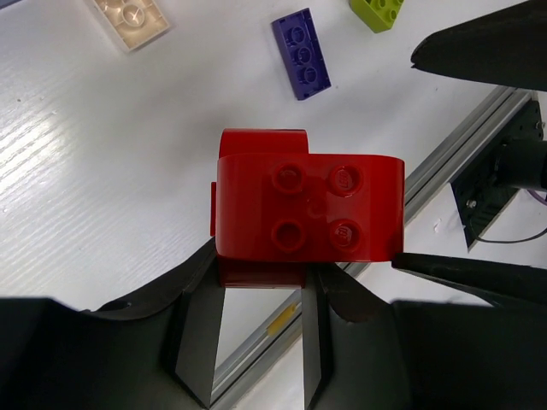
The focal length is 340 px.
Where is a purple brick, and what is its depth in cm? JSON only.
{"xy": [295, 33], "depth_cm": 26.8}
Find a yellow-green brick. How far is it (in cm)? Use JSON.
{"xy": [379, 13], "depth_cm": 28.8}
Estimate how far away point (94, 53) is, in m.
0.210
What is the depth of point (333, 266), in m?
0.107
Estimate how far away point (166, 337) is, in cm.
6.7
